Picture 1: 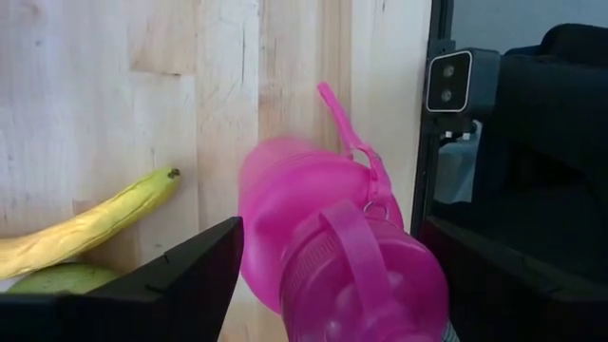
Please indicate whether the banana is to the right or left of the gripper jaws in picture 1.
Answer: left
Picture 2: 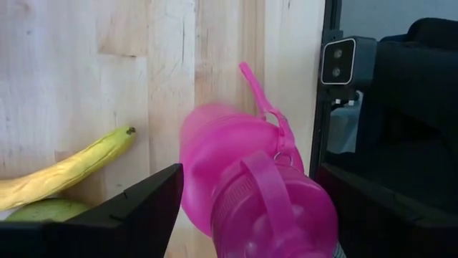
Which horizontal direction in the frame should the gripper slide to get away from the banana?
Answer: right
